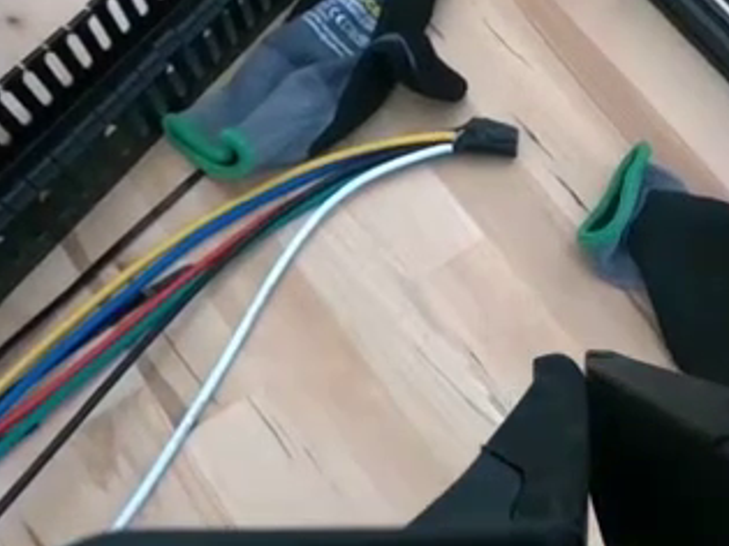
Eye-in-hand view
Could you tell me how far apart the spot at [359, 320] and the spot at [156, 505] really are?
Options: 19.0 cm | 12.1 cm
12.1 cm

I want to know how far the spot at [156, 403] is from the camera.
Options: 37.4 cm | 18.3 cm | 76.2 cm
37.4 cm

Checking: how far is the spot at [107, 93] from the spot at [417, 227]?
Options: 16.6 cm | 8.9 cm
16.6 cm

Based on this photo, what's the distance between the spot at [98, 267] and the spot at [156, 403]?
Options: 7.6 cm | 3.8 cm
7.6 cm

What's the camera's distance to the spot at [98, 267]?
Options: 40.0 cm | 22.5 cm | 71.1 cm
40.0 cm

